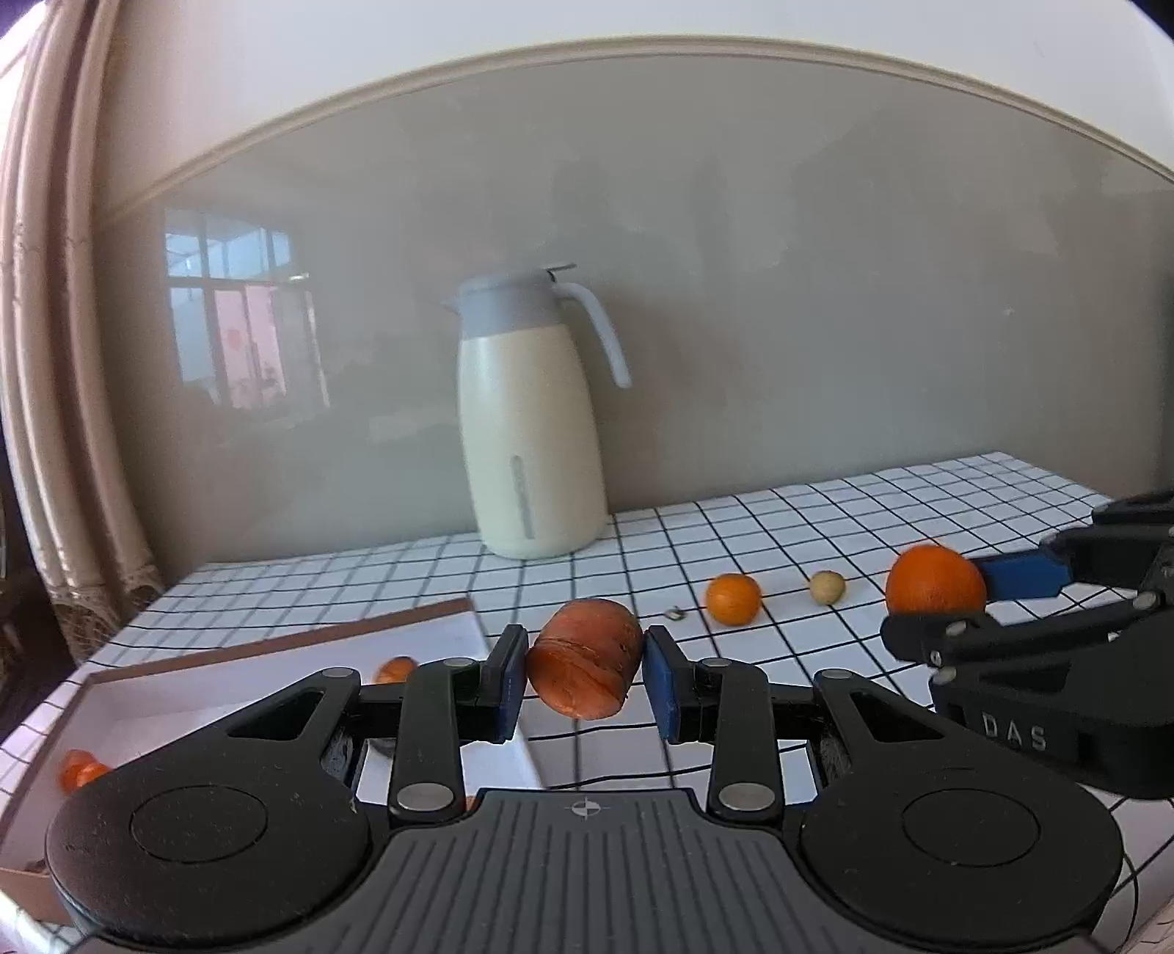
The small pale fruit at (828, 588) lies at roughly 36.8 centimetres from the camera.
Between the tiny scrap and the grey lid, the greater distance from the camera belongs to the grey lid.
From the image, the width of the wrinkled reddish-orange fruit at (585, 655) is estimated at 2.8 centimetres.
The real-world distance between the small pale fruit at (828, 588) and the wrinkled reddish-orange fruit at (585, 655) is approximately 29.0 centimetres.
